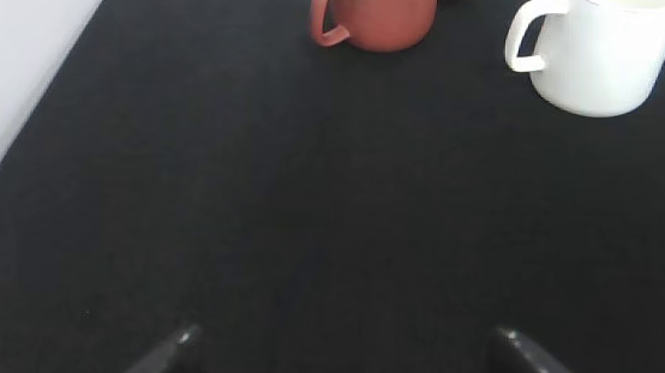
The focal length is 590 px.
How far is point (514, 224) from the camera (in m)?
0.351
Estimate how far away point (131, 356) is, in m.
0.297
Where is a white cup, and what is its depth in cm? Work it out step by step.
Position in the image: (613, 11)
Edges: (526, 2), (664, 58)
Apparent size = √((664 − 526)² + (58 − 2)²) = 149 px
True size ≈ 10.0 cm
Distance = focal length × true size / apparent size = 590 × 10.0 / 149 = 39.6 cm
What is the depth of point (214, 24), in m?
0.503
